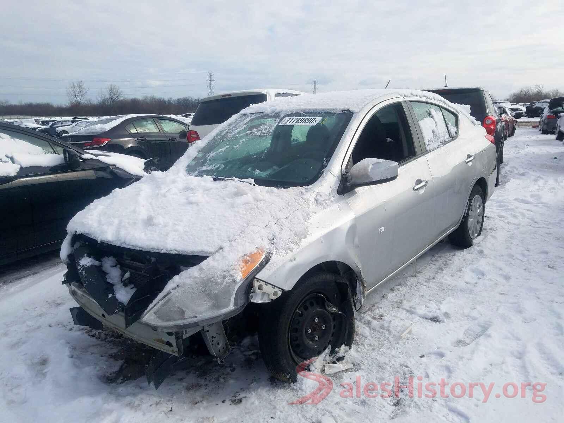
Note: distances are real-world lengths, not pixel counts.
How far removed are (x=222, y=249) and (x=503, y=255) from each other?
353cm

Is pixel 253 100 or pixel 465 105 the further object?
pixel 253 100

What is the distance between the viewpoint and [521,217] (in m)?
5.73

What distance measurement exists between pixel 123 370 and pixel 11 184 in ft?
8.33

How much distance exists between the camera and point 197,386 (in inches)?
104

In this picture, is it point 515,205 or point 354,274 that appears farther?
point 515,205

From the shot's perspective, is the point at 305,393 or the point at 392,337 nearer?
the point at 305,393

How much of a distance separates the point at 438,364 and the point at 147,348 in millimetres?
2047

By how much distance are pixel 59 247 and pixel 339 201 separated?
363 centimetres

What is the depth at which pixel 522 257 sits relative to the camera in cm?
438

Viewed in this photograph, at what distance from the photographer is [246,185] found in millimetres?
2811

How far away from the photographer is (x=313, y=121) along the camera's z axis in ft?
10.7

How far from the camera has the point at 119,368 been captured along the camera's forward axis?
2.83 metres

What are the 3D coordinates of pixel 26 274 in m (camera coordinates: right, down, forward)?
(-2.80, 0.69, 4.56)

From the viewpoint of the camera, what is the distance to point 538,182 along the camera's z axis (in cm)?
797

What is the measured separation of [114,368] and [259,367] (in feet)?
3.25

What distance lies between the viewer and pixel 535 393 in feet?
7.84

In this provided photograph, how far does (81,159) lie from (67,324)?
2382mm

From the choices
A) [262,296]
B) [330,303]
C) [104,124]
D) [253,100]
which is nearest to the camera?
[262,296]

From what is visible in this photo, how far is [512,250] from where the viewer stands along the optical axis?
4574 mm

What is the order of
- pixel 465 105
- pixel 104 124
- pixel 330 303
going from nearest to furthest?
pixel 330 303 → pixel 465 105 → pixel 104 124

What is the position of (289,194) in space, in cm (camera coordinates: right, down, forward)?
(5, -11, 265)

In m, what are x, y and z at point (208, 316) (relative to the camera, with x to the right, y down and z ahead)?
(-0.37, 0.53, 2.12)
